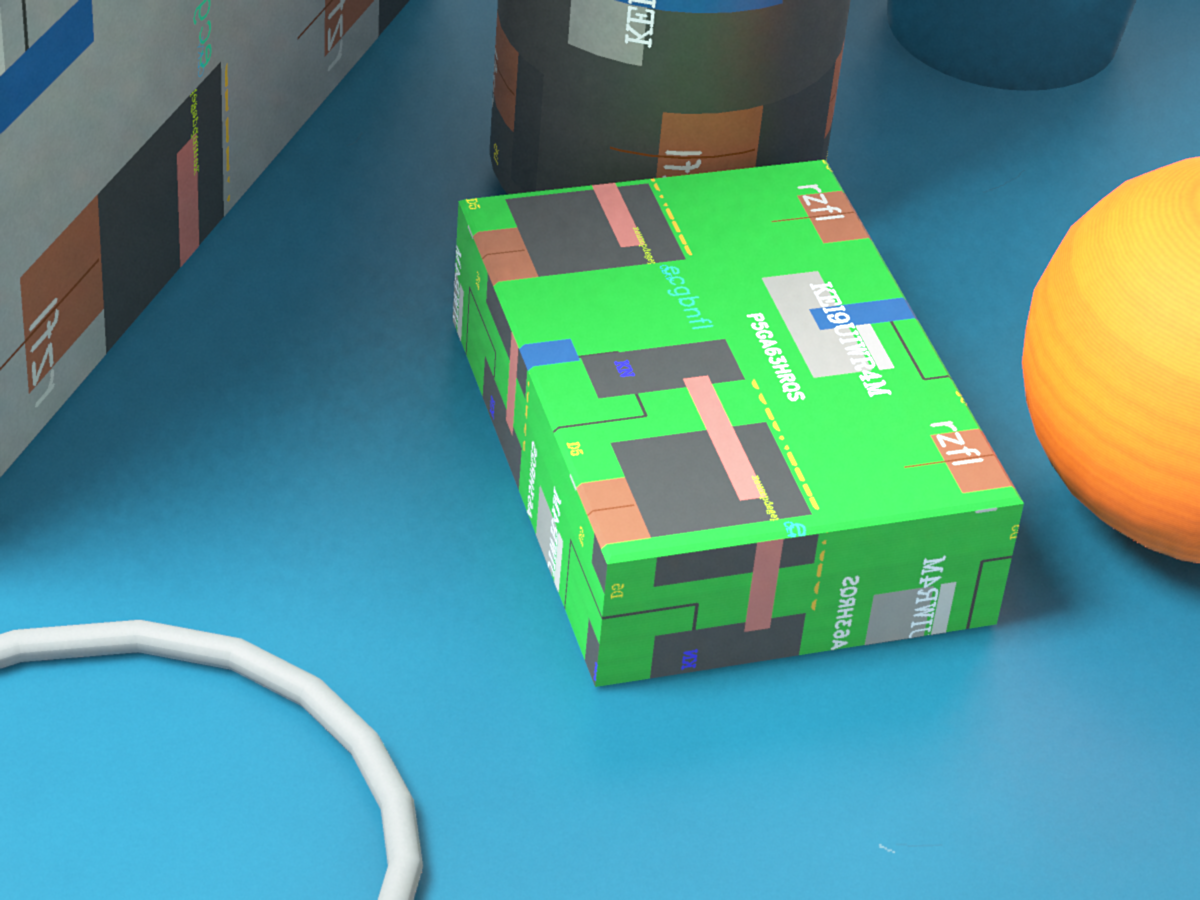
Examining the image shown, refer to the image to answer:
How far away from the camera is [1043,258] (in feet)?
1.726

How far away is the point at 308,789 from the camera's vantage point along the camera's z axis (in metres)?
0.415

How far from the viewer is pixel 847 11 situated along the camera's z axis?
502mm

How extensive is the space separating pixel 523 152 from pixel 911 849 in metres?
0.157

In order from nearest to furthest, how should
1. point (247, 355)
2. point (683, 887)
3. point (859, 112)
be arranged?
point (683, 887) → point (247, 355) → point (859, 112)

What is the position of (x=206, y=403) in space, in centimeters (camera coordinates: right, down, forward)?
(-6.6, -0.8, 47.9)

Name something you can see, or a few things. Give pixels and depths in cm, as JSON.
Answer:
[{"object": "box", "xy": [727, 421], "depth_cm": 44.2}]

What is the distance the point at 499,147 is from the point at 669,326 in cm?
7.4

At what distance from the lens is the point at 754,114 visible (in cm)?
49.2

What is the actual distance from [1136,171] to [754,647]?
0.160 m

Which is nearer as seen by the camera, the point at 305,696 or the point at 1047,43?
the point at 305,696

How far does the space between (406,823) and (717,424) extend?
81 millimetres

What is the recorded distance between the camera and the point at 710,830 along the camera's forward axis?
1.361 ft

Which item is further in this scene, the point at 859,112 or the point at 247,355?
the point at 859,112

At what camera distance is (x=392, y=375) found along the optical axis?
488 mm

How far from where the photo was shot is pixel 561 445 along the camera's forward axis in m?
0.436

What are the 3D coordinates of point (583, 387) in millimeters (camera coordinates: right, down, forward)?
(-3, -10, 446)

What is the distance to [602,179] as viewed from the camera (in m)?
0.500
